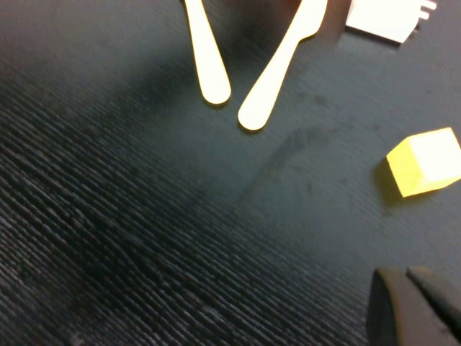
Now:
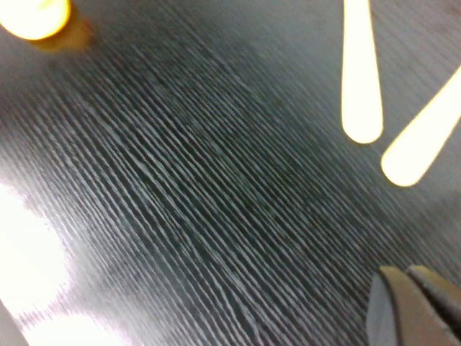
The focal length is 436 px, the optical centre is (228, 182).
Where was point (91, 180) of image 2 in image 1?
out of view
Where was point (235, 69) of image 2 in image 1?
[97, 61]
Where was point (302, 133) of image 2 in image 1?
[168, 105]
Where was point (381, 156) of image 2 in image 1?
[237, 111]
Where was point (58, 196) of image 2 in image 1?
out of view
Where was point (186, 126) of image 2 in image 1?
[60, 114]
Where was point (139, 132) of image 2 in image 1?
[11, 126]
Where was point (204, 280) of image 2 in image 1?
[103, 246]
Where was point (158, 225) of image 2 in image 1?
[47, 207]
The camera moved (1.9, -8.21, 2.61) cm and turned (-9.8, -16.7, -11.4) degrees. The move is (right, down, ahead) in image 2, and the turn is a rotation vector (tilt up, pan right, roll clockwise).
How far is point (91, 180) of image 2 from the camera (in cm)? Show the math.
Same point in image 1: out of view, so can't triangulate
Depth by eye ≈ 30.8 cm
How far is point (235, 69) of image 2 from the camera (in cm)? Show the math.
Same point in image 1: (97, 61)
Lens distortion: small
With the camera's turn undone = (97, 61) rotated by (9.8, 16.7, 11.4) degrees = (258, -30)
Parallax in y = -30 - 69 = -99 px
Pixels from centre = -30 - 182 = -212 px
Depth = (focal length · move down - pixels from centre · move ahead) / parallax = (436 · (-8.21) - (-212) · 2.61) / (-99) = (-3579.56 - (-553.32)) / (-99) = -3026.24 / (-99) = 30.6 cm
